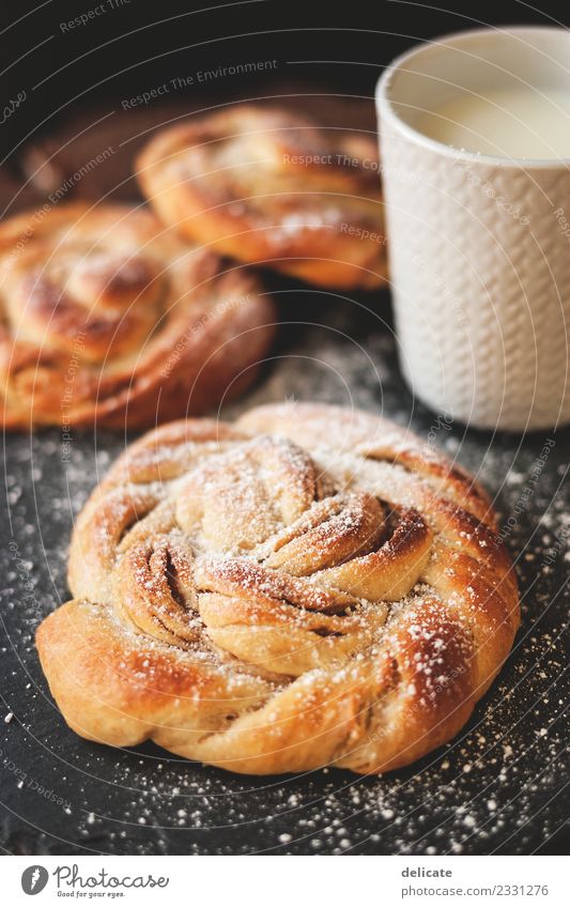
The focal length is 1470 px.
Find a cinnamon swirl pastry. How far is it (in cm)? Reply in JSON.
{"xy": [281, 597], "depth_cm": 37.6}
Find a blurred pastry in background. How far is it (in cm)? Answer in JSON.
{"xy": [273, 193], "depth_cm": 50.0}
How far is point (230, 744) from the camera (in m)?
0.368
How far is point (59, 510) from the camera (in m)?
0.455
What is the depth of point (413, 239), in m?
0.453
